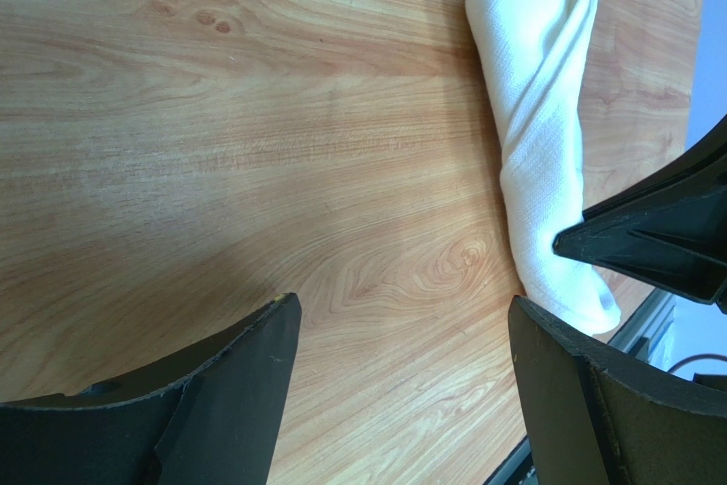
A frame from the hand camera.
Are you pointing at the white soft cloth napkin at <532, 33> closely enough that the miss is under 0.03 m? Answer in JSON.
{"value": false}

